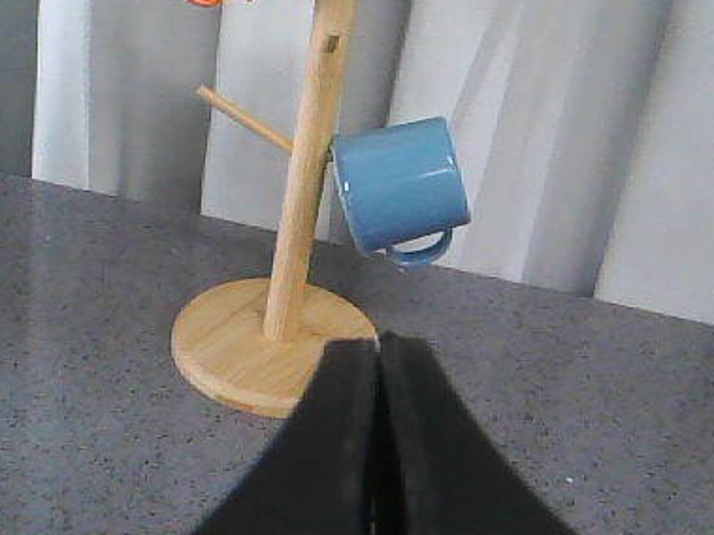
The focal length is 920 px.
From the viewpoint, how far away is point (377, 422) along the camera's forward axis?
9.7 centimetres

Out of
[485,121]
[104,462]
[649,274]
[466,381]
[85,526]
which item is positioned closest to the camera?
[85,526]

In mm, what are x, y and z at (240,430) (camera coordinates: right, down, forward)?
(-64, 89, 521)

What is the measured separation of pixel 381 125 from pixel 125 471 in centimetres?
32.6

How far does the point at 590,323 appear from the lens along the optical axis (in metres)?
0.672

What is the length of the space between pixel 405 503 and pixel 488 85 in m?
0.570

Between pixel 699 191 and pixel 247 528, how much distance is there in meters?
0.622

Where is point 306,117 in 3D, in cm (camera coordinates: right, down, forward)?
(-2.8, -8.3, 50.8)

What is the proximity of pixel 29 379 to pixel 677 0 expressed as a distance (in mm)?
460

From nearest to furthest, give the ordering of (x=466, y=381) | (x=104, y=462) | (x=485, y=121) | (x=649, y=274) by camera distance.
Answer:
(x=104, y=462), (x=466, y=381), (x=485, y=121), (x=649, y=274)

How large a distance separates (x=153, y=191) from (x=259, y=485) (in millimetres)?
677

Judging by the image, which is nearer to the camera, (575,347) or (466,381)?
(466,381)

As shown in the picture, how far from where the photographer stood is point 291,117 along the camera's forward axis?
69.2 centimetres

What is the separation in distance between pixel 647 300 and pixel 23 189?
0.479m

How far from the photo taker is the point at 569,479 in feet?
1.735

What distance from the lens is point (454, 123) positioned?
646mm

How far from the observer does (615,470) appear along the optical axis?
54.2 centimetres

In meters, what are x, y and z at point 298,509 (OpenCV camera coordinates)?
(-0.005, 0.020, 0.078)

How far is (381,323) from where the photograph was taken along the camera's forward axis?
0.632 m

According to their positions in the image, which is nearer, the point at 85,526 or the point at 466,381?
the point at 85,526

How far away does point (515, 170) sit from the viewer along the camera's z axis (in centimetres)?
66.2

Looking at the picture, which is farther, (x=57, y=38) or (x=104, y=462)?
(x=57, y=38)

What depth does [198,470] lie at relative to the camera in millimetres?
492
